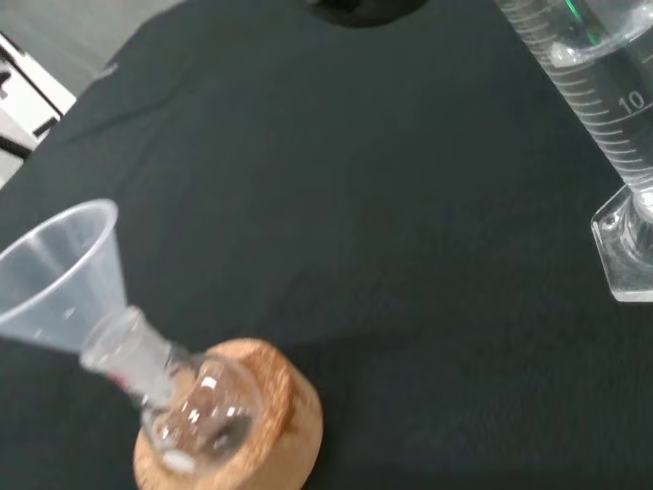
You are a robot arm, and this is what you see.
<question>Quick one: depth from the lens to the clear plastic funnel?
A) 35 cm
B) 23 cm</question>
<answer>B</answer>
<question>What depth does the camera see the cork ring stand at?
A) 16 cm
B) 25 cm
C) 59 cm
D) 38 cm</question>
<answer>B</answer>
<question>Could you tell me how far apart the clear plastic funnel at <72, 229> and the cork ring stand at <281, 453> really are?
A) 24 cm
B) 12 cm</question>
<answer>B</answer>
